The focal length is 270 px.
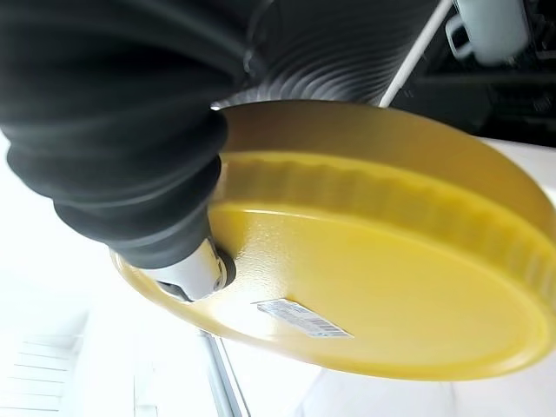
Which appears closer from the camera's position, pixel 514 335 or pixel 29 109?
pixel 29 109

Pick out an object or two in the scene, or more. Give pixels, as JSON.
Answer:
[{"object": "plate", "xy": [382, 287]}]

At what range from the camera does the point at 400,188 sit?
7.1cm

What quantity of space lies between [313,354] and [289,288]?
4.47 inches

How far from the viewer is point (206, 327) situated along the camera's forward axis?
0.234 meters

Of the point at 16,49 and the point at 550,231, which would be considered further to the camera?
the point at 550,231

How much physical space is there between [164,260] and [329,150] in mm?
55

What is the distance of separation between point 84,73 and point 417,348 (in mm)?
189

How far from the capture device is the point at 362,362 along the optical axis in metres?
0.203

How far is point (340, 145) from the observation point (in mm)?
76

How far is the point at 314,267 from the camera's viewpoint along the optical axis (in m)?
0.118

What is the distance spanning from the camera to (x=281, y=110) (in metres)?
0.088

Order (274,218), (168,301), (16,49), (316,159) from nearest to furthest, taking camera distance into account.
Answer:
(16,49), (316,159), (274,218), (168,301)

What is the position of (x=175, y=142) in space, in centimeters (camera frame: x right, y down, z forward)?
(-1.8, -1.6, 5.4)

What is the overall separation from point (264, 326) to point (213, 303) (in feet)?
0.140

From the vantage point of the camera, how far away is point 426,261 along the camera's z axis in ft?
0.299

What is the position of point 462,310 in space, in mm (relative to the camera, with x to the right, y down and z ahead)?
(80, 36, 112)

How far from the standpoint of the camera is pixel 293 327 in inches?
7.38
